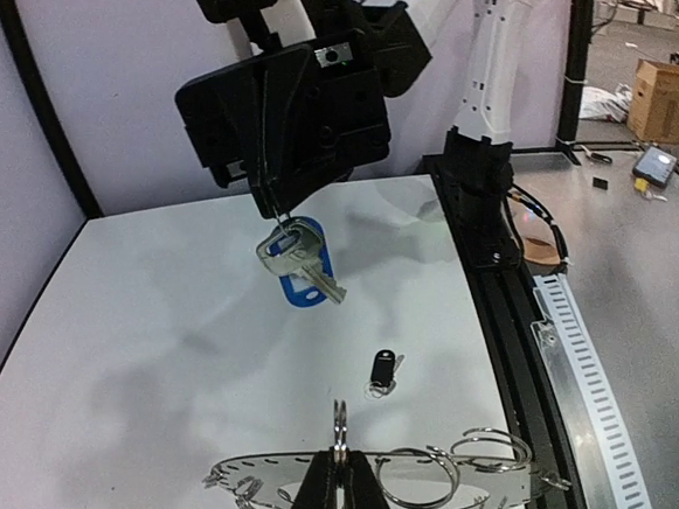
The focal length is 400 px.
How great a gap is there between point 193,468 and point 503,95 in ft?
1.74

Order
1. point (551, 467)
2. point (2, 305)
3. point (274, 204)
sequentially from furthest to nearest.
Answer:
point (2, 305) → point (551, 467) → point (274, 204)

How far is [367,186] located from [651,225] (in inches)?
19.36

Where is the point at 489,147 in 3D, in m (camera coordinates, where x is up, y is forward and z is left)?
(0.126, 0.443, -0.178)

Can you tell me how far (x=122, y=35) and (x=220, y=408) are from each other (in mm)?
616

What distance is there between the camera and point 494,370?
39.3cm

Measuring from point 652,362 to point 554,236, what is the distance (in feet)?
0.73

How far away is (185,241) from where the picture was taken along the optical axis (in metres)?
0.64

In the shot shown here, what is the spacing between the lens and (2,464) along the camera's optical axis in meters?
0.34

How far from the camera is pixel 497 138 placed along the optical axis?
44.1 centimetres

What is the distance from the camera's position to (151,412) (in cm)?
40.0

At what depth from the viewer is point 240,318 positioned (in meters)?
0.50

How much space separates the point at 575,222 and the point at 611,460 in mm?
368

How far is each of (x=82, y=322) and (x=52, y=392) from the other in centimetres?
12.8

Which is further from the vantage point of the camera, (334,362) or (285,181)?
(334,362)

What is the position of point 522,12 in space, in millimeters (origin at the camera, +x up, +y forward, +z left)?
(273, 366, -210)

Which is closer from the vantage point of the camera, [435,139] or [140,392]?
[140,392]

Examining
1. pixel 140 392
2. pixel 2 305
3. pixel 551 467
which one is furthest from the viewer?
pixel 2 305

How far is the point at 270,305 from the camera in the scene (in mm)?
506

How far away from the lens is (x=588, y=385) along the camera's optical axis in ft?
1.16

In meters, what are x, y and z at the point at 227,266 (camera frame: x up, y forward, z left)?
(-0.018, 0.574, 0.165)

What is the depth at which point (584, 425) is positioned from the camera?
1.060 ft

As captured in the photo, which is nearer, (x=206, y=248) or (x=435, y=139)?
(x=206, y=248)
